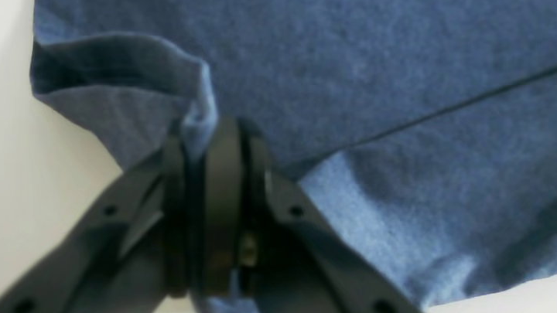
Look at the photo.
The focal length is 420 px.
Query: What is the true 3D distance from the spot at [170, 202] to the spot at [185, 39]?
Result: 13.9 cm
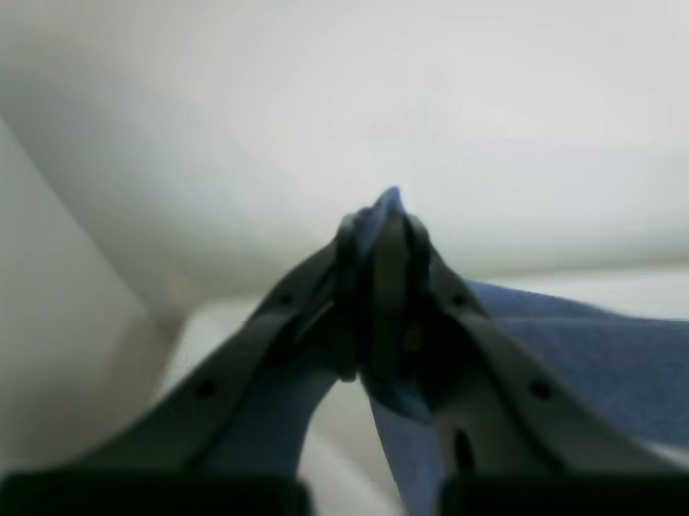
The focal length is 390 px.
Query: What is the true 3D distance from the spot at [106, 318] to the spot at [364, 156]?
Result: 50.6 cm
